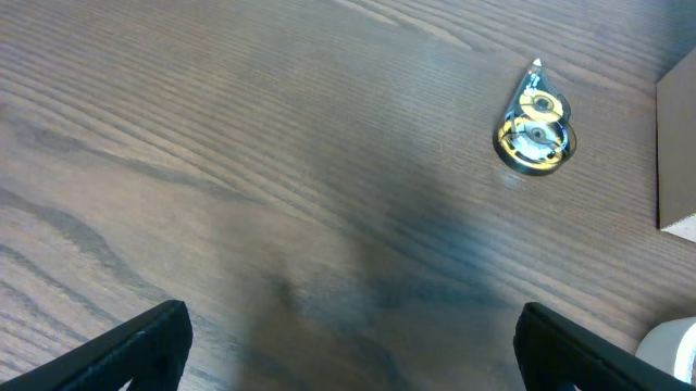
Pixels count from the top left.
Drawing a vertical divider line midway between the small teardrop-shaped correction-tape dispenser seen at (533, 135) and the white tape roll seen at (668, 345), which side of it is the small teardrop-shaped correction-tape dispenser seen at (533, 135) on, right or left? Answer: Left.
Measured horizontally, which side edge of the photo is a shorter distance from the white tape roll seen at (668, 345): right or left? Answer: Right.
Suppose the image is mirrored top-to-bottom; is the white tape roll seen at (668, 345) then positioned lower in it than the small teardrop-shaped correction-tape dispenser seen at (533, 135)? Answer: No.
